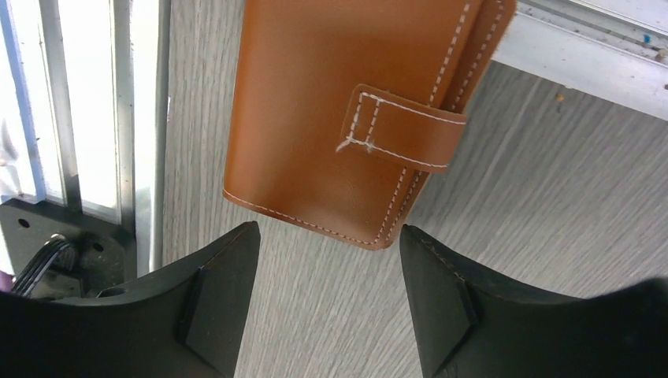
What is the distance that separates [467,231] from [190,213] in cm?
13.5

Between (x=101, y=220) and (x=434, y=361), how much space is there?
0.18 m

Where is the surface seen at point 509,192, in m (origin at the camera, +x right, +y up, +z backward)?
(0.074, -0.001, -0.143)

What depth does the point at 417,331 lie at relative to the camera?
0.12 metres

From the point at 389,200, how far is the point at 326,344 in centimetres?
12.2

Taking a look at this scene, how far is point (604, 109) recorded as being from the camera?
121 mm

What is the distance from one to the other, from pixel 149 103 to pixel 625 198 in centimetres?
20.2

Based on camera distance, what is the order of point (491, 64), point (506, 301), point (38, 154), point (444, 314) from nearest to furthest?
point (506, 301) < point (444, 314) < point (491, 64) < point (38, 154)

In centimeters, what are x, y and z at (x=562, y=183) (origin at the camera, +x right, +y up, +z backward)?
(9.3, 0.3, -13.8)

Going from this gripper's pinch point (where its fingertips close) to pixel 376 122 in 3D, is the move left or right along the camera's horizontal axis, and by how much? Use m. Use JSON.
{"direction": "right", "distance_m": 0.018}

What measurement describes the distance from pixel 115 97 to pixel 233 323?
0.359 feet

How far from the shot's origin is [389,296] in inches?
7.15

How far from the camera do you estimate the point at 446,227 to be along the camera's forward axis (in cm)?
15.5

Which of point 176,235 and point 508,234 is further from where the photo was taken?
point 176,235

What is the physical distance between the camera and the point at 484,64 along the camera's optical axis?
0.11 meters

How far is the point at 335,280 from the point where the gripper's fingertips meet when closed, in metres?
0.04

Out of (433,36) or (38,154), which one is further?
(38,154)

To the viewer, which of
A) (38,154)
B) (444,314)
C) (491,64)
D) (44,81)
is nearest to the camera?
(444,314)

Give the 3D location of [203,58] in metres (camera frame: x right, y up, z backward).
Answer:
(-0.051, 0.051, -0.132)

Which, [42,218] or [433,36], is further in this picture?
[42,218]

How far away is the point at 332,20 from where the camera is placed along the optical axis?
0.11 meters

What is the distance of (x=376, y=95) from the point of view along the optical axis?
4.45 inches

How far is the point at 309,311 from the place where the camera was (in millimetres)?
197

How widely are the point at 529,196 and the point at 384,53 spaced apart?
88mm

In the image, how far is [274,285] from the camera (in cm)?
19.0

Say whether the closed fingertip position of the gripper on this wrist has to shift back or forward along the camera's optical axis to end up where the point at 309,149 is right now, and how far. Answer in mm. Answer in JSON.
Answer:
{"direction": "back", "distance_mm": 22}

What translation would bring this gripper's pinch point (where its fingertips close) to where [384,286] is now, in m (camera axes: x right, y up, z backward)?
(0.029, -0.032, -0.029)
